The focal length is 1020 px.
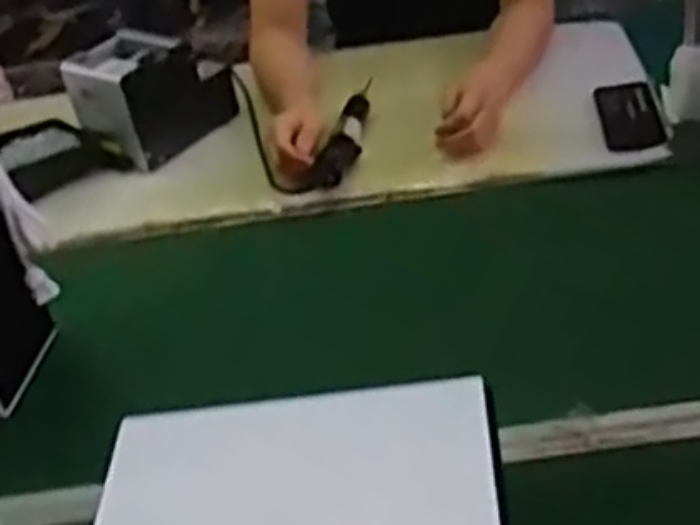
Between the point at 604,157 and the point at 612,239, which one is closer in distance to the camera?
the point at 612,239

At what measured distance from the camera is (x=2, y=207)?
3.463ft

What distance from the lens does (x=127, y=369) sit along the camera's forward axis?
1163 mm

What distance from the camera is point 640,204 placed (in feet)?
3.626

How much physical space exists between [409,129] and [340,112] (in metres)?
0.098

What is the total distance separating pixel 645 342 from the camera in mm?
1039

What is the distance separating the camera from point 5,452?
1145 mm

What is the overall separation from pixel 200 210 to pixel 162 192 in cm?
6.5

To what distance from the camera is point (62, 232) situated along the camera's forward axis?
1.308m

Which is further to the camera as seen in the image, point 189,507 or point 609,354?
point 609,354

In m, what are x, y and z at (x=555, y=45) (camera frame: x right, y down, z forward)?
(0.302, -0.318, 1.484)

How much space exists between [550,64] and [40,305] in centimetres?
78.5

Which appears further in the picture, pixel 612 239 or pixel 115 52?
pixel 115 52

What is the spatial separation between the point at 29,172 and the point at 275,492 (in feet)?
3.208

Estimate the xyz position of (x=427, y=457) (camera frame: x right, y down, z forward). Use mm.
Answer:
(39, 99, 516)

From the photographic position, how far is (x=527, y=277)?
3.652 feet

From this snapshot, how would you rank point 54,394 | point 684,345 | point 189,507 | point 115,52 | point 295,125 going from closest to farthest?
point 189,507 → point 684,345 → point 54,394 → point 295,125 → point 115,52

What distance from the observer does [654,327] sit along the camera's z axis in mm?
1041

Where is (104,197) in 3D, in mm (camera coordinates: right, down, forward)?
(-324, -86, 1385)

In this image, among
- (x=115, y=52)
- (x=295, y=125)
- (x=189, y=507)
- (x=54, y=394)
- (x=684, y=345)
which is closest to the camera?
(x=189, y=507)

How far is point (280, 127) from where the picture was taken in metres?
1.337

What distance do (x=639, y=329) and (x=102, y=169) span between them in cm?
77.5

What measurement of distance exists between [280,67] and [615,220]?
23.77 inches
